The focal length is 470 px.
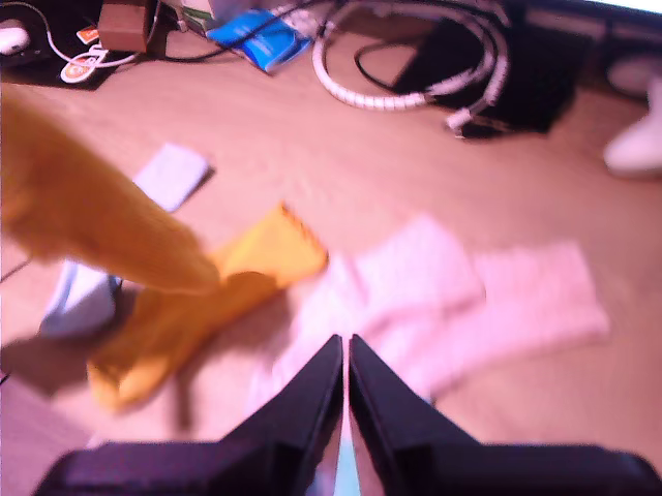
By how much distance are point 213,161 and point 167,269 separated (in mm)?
259

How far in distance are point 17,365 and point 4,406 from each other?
1.33 inches

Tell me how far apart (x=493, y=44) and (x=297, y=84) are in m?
0.234

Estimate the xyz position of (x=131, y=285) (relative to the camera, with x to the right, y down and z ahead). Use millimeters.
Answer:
(-189, 32, 430)

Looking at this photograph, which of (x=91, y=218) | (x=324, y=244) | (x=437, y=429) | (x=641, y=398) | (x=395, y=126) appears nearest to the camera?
(x=437, y=429)

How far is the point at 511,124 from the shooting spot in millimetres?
490

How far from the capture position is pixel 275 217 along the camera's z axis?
0.448m

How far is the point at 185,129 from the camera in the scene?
0.545m

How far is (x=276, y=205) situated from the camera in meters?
0.467

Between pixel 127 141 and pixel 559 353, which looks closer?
pixel 559 353

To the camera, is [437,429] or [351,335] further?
[351,335]

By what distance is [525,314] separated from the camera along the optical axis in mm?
362

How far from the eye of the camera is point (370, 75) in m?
0.567

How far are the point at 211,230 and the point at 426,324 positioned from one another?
0.754 feet

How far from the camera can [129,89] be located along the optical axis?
59.8cm

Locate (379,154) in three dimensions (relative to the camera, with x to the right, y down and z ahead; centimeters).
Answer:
(4.3, -10.1, 49.2)

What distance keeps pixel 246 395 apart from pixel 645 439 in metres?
0.281

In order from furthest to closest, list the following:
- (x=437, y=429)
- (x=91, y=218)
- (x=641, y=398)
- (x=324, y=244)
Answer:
(x=324, y=244) > (x=641, y=398) > (x=91, y=218) > (x=437, y=429)

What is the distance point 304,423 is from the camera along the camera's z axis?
0.084 m

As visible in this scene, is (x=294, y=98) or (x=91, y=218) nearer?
(x=91, y=218)

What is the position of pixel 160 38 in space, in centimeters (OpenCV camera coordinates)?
(-24.7, -29.5, 65.5)

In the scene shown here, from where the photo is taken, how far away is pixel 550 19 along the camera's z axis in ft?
1.788

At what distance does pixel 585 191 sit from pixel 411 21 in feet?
1.109
